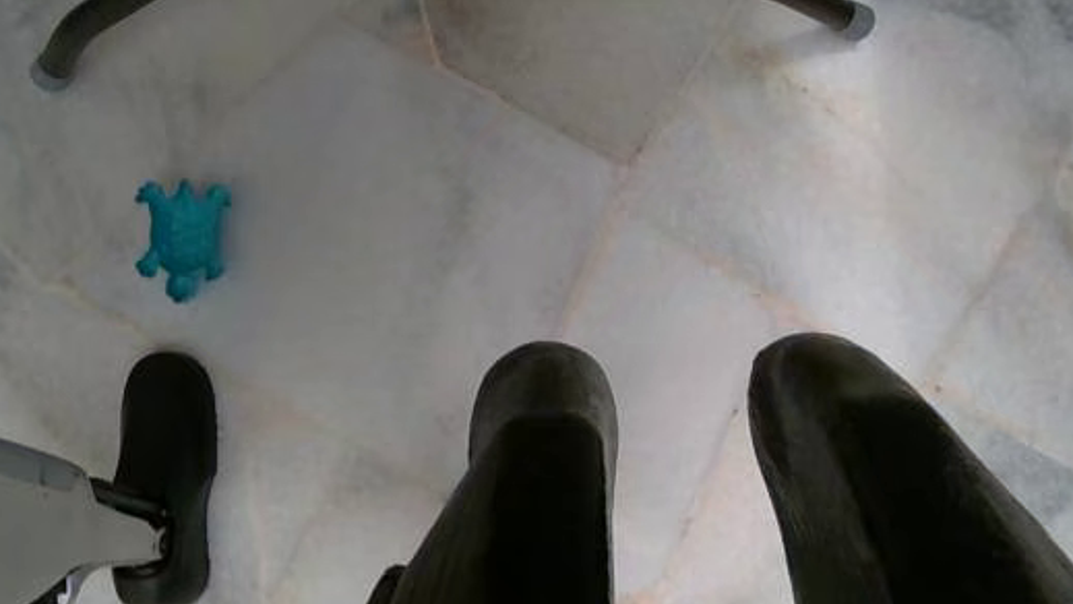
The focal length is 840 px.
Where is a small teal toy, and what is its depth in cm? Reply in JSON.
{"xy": [185, 234], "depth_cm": 62.9}
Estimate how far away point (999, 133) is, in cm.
63.8
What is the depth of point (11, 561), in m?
0.416
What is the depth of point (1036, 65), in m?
0.637
